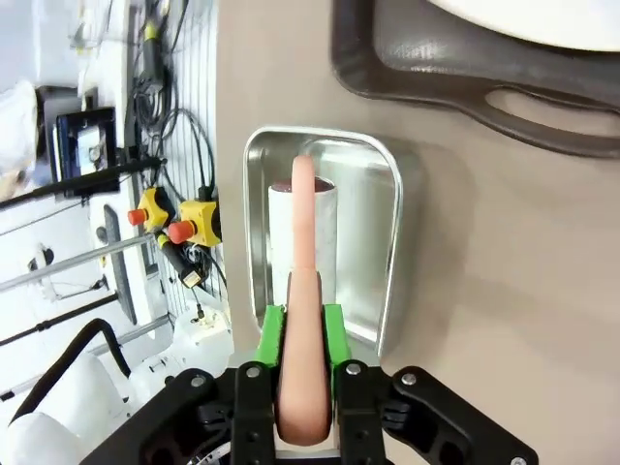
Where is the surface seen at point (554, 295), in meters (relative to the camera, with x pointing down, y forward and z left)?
(0.037, 0.184, -0.154)

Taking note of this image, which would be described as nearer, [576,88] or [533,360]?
[576,88]

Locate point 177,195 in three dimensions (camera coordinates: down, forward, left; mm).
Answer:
(-96, 736, 296)

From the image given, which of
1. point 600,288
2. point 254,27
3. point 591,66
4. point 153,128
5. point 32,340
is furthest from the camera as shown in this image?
point 32,340

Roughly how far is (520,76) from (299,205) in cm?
14.8

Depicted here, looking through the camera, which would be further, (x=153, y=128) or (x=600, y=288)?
(x=153, y=128)

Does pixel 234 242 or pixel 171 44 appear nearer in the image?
pixel 234 242

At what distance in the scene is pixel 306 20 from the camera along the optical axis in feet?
0.801

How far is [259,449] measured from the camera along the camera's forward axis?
0.073m

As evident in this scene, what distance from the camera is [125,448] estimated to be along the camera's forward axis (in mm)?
68

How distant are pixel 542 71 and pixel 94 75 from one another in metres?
1.176

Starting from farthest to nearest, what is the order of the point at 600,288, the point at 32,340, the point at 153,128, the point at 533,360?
the point at 32,340 > the point at 153,128 > the point at 533,360 > the point at 600,288

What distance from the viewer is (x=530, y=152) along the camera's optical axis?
17.3 cm

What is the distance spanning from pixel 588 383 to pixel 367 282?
0.637ft

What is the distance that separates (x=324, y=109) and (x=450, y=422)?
9.30 inches

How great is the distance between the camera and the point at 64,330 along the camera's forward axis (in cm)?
167.4

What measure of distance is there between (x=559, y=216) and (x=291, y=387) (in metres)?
0.178

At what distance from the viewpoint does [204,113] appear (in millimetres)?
607

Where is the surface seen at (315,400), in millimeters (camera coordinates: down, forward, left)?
(49, 98, -1)

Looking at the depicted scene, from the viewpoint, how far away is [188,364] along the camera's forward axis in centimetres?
65.0

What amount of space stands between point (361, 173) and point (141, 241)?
0.800 metres

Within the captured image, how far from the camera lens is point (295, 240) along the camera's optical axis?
0.170 metres

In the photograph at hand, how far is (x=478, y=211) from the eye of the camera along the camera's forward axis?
0.206 metres
